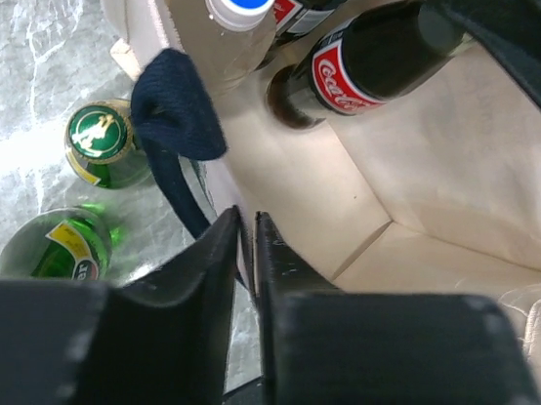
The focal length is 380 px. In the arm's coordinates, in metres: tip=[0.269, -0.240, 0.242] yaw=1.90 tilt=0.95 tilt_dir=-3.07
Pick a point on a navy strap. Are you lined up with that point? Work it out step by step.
Navy strap: at (173, 114)
Spot straight below the gripper: (177, 195)
Gap right in the image ≈ -0.029 m
Gap up in the image ≈ 0.038 m
Image right, in the arm's axes = (cos(yaw), sin(yaw)) = (cos(1.90), sin(1.90)) = (-0.323, 0.946)
Image up, in the arm's axes = (-sin(yaw), cos(yaw)) = (-0.946, -0.323)
Move = gap right · image right + gap up · image up = -0.029 · (-0.323, 0.946) + 0.038 · (-0.946, -0.323) = (-0.027, -0.040) m
Target = tip + move = (0.269, -0.240) + (-0.027, -0.040) = (0.242, -0.280) m
Distance to move = √((-0.027)² + (-0.040)²) = 0.048 m
Lined up (within 0.02 m)? 0.048 ≥ 0.02, so no
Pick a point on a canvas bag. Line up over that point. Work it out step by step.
Canvas bag: at (442, 190)
Spot straight below the gripper: (177, 195)
Gap right in the image ≈ 0.220 m
Gap up in the image ≈ 0.008 m
Image right, in the arm's axes = (cos(yaw), sin(yaw)) = (cos(1.90), sin(1.90)) = (-0.323, 0.946)
Image up, in the arm's axes = (-sin(yaw), cos(yaw)) = (-0.946, -0.323)
Move = gap right · image right + gap up · image up = 0.220 · (-0.323, 0.946) + 0.008 · (-0.946, -0.323) = (-0.079, 0.206) m
Target = tip + move = (0.269, -0.240) + (-0.079, 0.206) = (0.190, -0.034) m
Distance to move = √((-0.079)² + 0.206²) = 0.221 m
Lined up to begin with (within 0.02 m)? 0.221 ≥ 0.02, so no
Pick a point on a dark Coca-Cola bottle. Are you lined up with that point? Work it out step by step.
Dark Coca-Cola bottle: at (386, 51)
Spot straight below the gripper: (177, 195)
Gap right in the image ≈ 0.083 m
Gap up in the image ≈ 0.084 m
Image right, in the arm's axes = (cos(yaw), sin(yaw)) = (cos(1.90), sin(1.90)) = (-0.323, 0.946)
Image up, in the arm's axes = (-sin(yaw), cos(yaw)) = (-0.946, -0.323)
Move = gap right · image right + gap up · image up = 0.083 · (-0.323, 0.946) + 0.084 · (-0.946, -0.323) = (-0.106, 0.051) m
Target = tip + move = (0.269, -0.240) + (-0.106, 0.051) = (0.163, -0.189) m
Distance to move = √((-0.106)² + 0.051²) = 0.118 m
Lined up (within 0.02 m)? 0.118 ≥ 0.02, so no
